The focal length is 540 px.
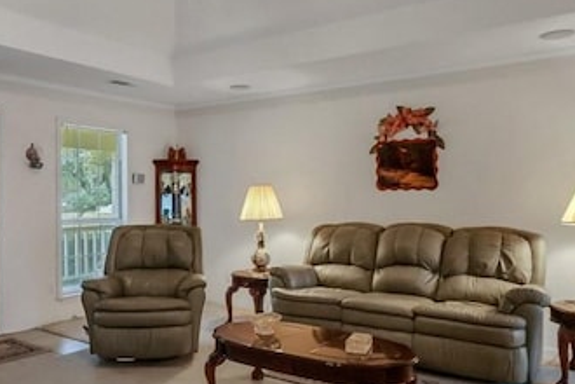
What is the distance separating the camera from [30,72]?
4.75 meters

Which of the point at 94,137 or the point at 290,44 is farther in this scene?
the point at 94,137

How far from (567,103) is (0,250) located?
509 cm

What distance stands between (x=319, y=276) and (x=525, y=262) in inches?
65.5

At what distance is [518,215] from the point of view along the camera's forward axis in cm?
468

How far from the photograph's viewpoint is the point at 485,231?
4491 millimetres

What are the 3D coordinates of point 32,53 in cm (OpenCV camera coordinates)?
(-203, -110, 416)

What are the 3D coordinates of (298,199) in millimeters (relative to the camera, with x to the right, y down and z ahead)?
(106, 89, 5861)

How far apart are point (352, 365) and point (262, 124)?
3788 millimetres

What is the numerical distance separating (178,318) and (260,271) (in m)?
1.42

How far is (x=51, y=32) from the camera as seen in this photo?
4293mm

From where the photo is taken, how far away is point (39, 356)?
13.7 ft

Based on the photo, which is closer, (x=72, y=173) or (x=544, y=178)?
(x=544, y=178)

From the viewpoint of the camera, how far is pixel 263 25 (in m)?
4.71

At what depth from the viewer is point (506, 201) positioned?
4735mm

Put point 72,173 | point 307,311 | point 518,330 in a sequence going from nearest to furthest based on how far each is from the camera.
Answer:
1. point 518,330
2. point 307,311
3. point 72,173

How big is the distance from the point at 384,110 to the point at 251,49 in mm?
1419

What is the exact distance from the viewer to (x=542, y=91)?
4.58 meters

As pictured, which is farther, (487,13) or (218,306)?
(218,306)

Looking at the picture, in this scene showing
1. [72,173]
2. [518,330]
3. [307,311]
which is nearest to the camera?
[518,330]

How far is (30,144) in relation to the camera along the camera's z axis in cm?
517

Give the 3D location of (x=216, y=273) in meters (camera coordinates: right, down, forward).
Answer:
(-0.87, 0.98, 6.45)

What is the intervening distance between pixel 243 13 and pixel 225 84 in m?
0.99
